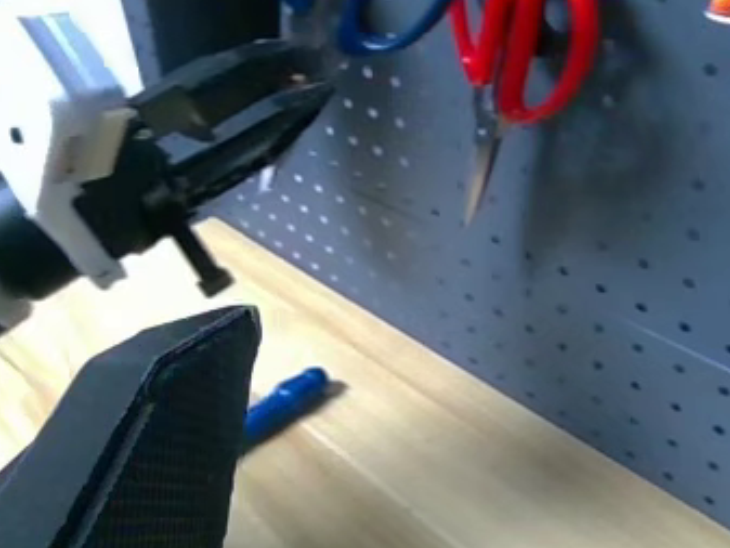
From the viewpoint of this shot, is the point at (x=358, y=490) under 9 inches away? no
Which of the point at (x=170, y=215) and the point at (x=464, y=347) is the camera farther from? point at (x=464, y=347)
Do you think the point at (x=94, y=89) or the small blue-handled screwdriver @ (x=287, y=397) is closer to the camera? point at (x=94, y=89)
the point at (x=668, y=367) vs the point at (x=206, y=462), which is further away point at (x=668, y=367)
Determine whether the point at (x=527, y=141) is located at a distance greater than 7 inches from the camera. yes
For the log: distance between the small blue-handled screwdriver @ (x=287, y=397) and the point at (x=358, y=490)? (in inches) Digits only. 3.2
